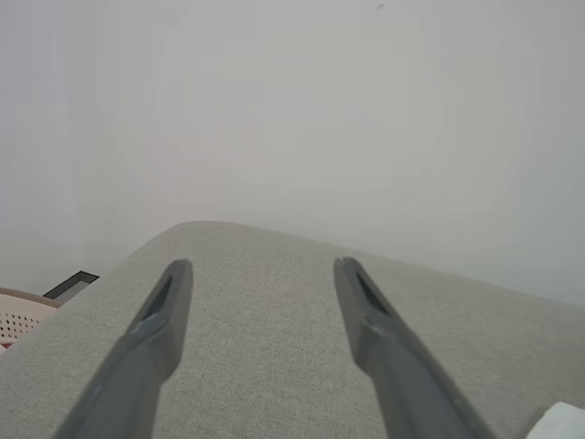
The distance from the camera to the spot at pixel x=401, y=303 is 37.4 cm.
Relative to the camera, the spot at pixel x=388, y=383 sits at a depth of 7.2 cm.
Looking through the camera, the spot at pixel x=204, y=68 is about 60.8 cm away.
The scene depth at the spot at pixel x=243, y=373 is 27.8 cm.
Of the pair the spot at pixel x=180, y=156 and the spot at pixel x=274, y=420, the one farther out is the spot at pixel x=180, y=156.
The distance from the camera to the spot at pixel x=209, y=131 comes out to 65.6 cm.
